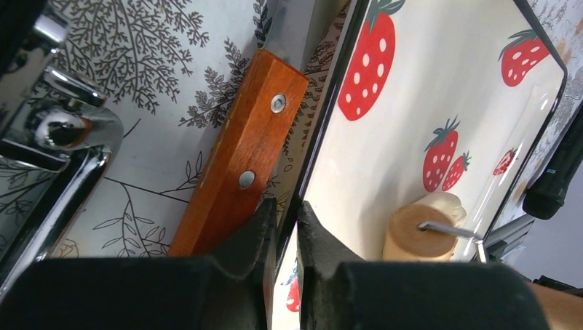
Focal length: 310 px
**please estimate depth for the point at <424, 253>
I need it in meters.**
0.204 m

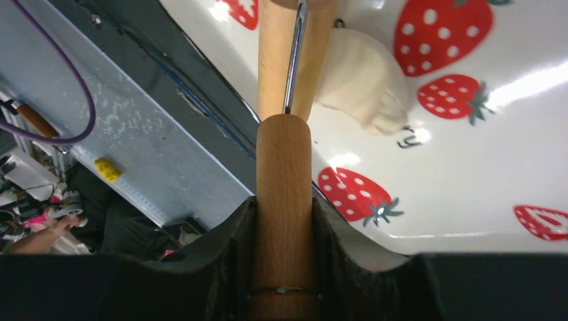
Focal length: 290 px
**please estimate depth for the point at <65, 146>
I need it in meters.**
0.572 m

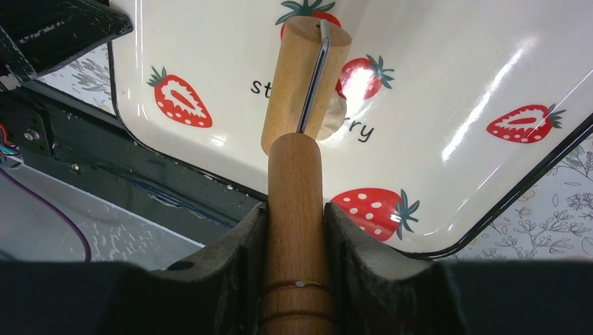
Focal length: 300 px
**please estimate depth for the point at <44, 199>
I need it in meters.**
0.430 m

